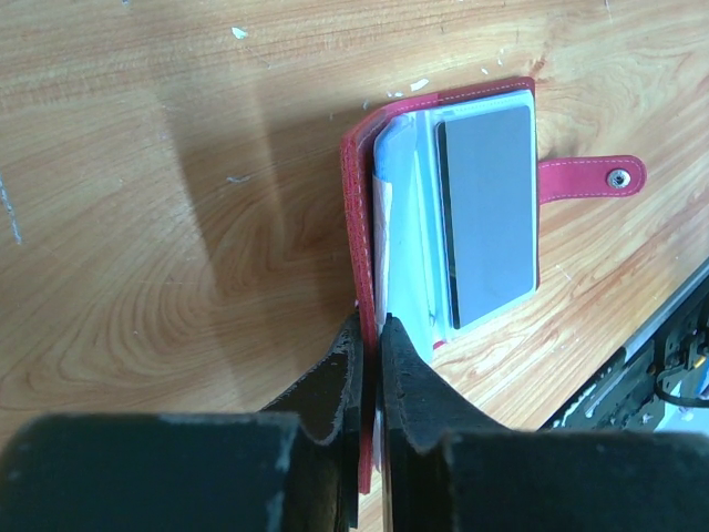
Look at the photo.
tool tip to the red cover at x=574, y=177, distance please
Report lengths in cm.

14.1 cm

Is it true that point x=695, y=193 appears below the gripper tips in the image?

no

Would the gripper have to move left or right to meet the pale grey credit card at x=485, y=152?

right

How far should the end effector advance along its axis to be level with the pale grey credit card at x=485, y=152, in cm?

6.5 cm

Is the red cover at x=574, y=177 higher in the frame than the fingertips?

yes

